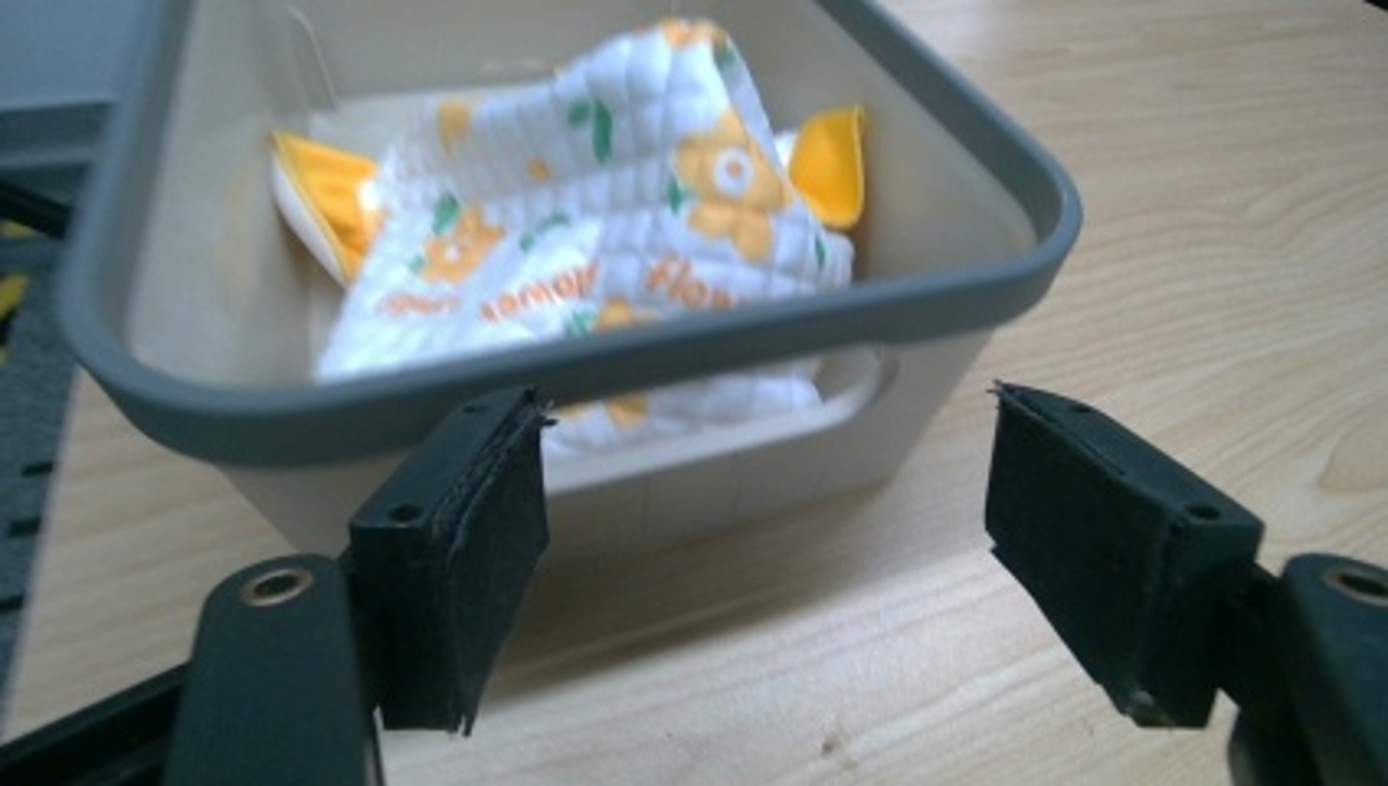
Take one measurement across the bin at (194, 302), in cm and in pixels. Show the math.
Actual span ≈ 17.6 cm
Opposite edges: (63, 276), (1052, 276)
Span in the image = 1052 − 63 = 989 px
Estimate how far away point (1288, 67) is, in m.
0.435
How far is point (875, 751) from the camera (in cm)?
15.8
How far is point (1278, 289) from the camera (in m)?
0.285
